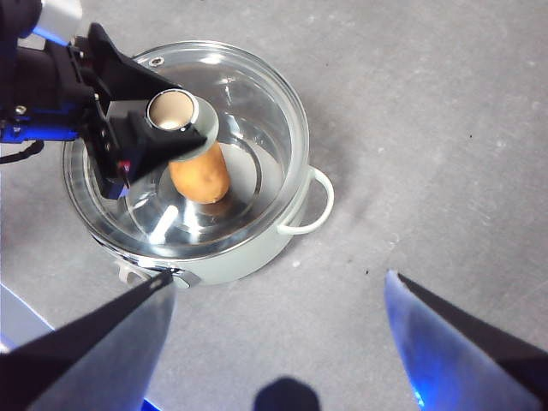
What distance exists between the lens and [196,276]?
0.386 meters

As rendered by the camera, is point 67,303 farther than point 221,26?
No

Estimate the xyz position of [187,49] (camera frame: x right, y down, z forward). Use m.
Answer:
(-0.099, -0.165, 0.413)

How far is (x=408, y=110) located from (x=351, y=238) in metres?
0.207

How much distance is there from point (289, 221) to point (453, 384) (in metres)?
0.285

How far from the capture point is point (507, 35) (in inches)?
23.16

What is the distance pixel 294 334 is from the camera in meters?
0.448

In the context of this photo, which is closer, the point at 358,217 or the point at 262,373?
the point at 262,373

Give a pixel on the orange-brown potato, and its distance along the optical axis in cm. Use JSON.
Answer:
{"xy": [201, 175], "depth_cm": 41.0}

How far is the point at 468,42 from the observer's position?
0.586m

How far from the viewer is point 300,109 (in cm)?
38.9

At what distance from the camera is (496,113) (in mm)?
542

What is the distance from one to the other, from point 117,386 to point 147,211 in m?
0.353

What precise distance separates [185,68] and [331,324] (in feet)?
1.094

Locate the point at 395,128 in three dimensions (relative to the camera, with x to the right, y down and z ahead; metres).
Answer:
(0.159, -0.105, 0.539)

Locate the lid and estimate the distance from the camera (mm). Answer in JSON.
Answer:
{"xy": [257, 111], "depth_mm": 440}

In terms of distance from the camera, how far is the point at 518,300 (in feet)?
1.493

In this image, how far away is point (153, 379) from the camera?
0.433 m

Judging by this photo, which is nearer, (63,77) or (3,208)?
(63,77)
